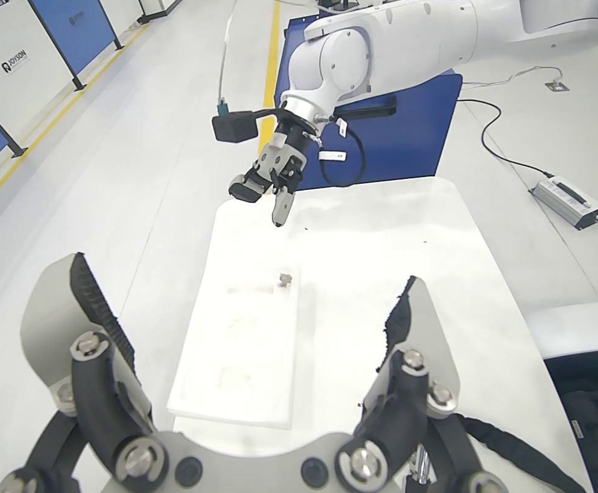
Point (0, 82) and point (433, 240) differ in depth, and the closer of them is point (433, 240).
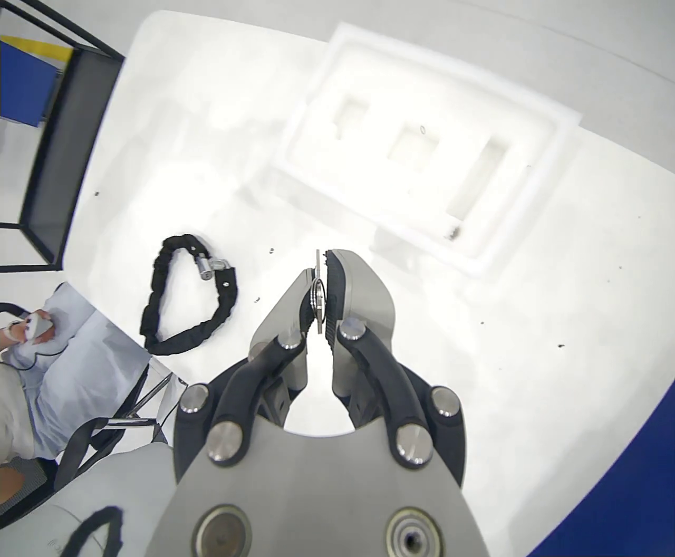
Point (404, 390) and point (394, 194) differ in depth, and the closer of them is point (404, 390).
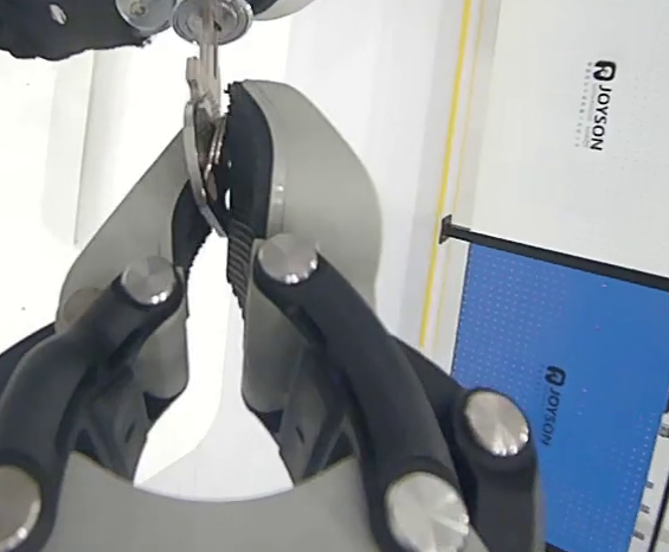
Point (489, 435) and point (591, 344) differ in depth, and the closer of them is point (489, 435).
